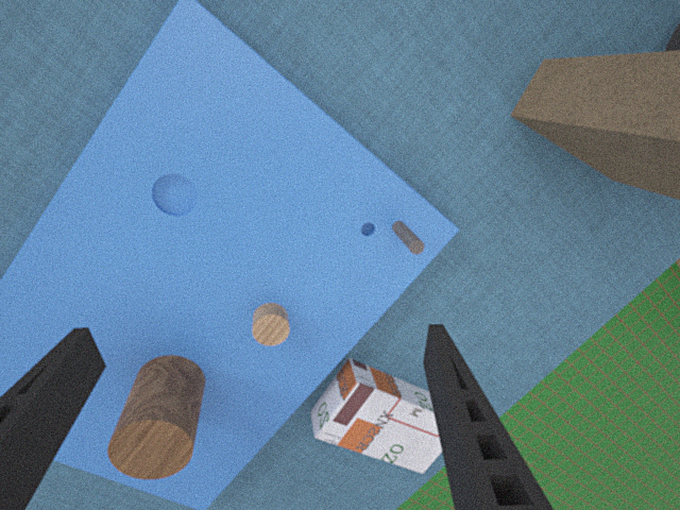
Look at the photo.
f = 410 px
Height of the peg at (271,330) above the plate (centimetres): 1.1
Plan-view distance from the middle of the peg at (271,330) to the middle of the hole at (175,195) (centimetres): 7.2
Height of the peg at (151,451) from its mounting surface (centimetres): 4.2
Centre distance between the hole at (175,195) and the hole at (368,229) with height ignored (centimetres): 8.5
